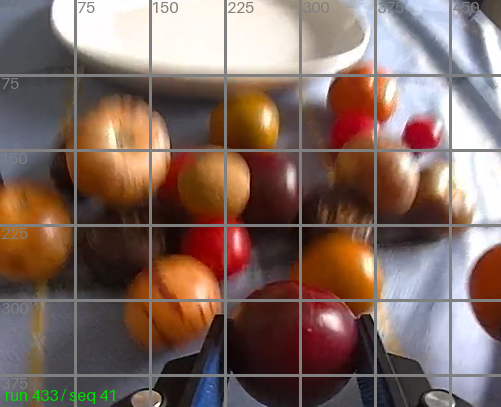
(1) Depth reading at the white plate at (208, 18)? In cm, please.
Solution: 32.5cm
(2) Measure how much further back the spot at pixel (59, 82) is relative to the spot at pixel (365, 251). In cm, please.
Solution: 9.2cm
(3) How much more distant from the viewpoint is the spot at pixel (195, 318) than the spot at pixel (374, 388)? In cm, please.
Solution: 4.2cm
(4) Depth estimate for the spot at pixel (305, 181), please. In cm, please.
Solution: 22.4cm
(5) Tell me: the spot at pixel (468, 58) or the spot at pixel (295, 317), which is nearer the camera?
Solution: the spot at pixel (295, 317)
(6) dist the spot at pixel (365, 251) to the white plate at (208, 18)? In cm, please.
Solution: 26.6cm
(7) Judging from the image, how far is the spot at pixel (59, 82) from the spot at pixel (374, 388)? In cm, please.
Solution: 26.8cm
